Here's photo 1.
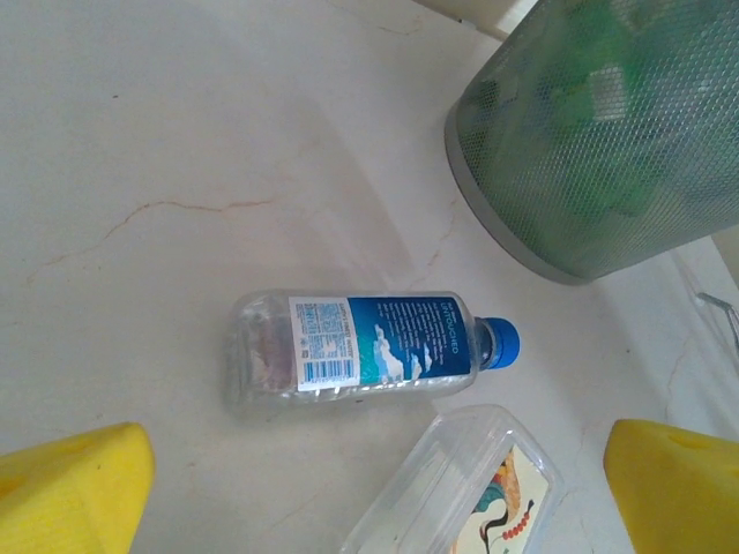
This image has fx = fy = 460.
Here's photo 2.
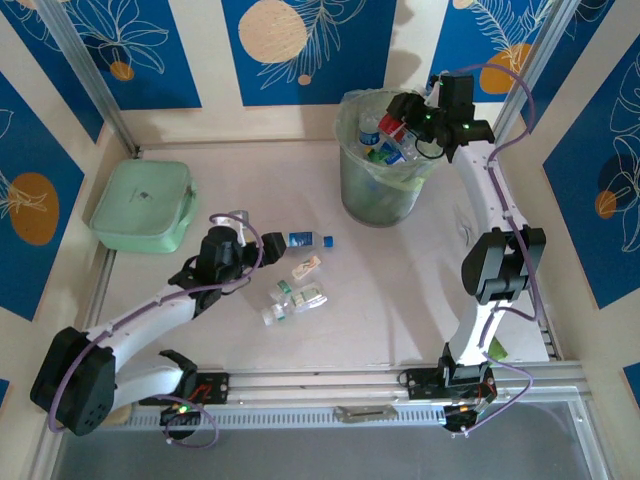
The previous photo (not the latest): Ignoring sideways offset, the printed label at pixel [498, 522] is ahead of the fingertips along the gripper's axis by 2.2 inches.
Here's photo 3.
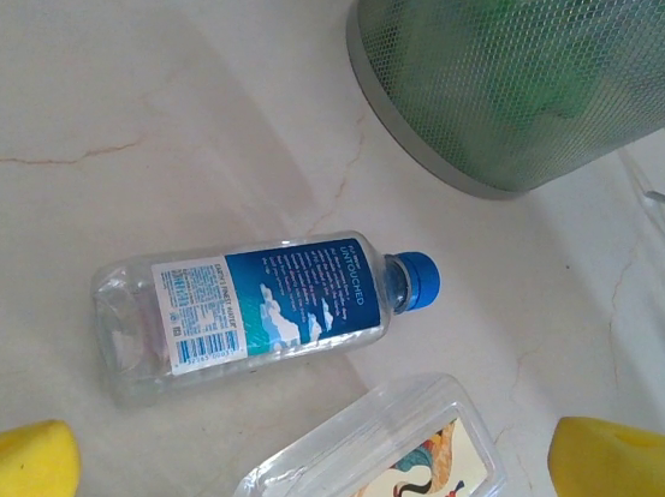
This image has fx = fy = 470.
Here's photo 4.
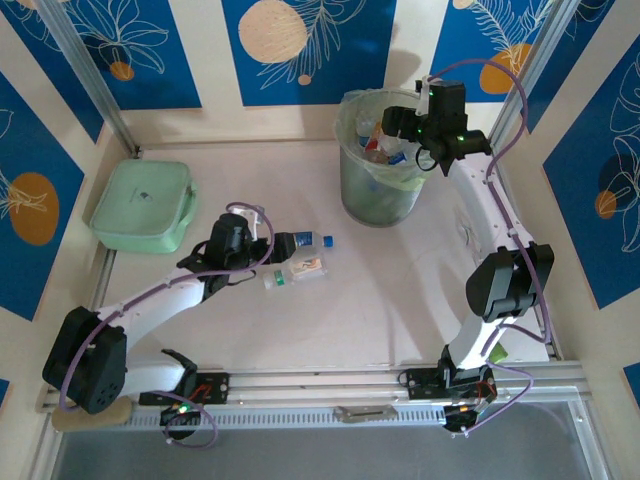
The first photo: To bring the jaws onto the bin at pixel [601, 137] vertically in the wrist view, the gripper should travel 1.1 inches up.
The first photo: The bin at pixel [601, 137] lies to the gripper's right.
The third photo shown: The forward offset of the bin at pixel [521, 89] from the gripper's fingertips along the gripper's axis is 8.3 inches.
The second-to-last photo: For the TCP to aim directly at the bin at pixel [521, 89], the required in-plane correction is 4.6 inches to the right and 1.9 inches up.
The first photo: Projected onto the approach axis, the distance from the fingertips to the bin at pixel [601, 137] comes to 8.7 inches.
